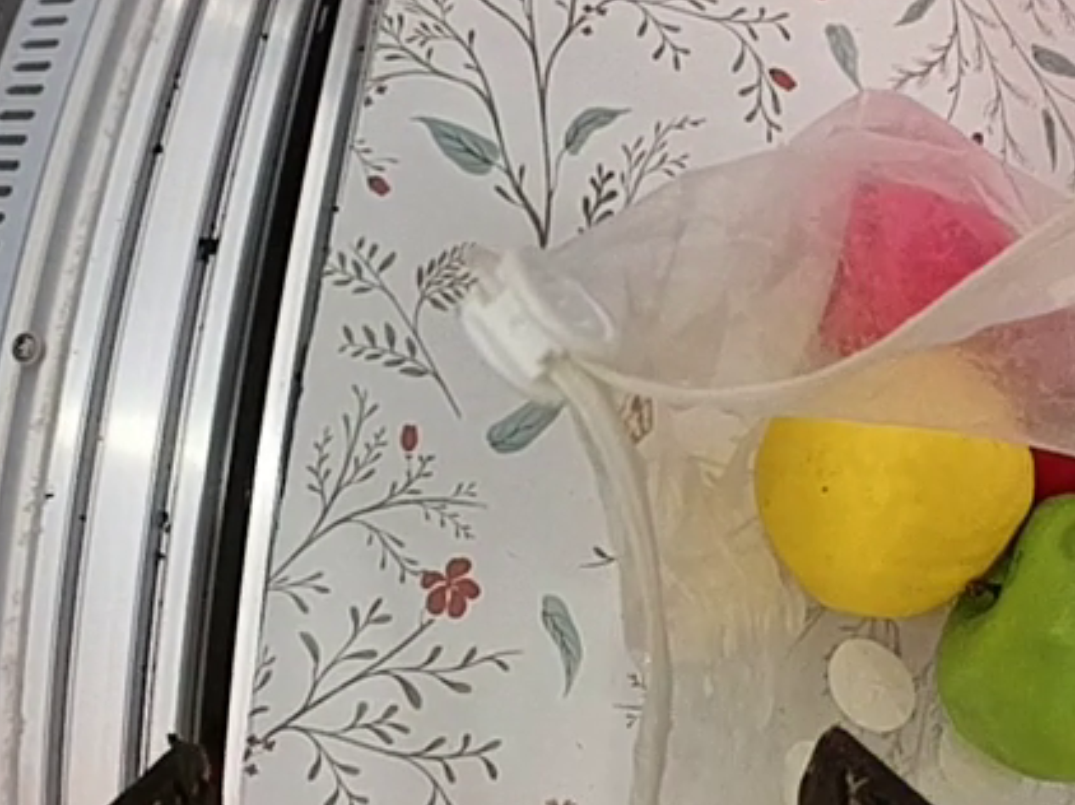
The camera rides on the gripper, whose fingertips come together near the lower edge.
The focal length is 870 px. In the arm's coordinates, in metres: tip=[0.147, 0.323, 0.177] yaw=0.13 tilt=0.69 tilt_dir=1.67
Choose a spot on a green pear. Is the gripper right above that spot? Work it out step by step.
Green pear: pixel (1073, 653)
Spot straight below the gripper: (495, 648)
Offset right in the image ~ 0.149 m
Offset up in the image ~ -0.008 m
Image right, in the arm's axes = (cos(yaw), sin(yaw)) = (cos(0.13), sin(0.13)) = (0.992, 0.130)
Image up, in the arm's axes = (-sin(yaw), cos(yaw)) = (-0.130, 0.992)
Move = offset right * image right + offset up * image up = 0.149 * (0.992, 0.130) + (-0.008) * (-0.130, 0.992) = (0.149, 0.011) m
Target = tip + move = (0.147, 0.323) + (0.149, 0.011) = (0.296, 0.334) m
Length of the move = sqrt(0.149**2 + 0.011**2) = 0.149 m
Lined up (within 0.02 m)? 0.149 >= 0.02, so no
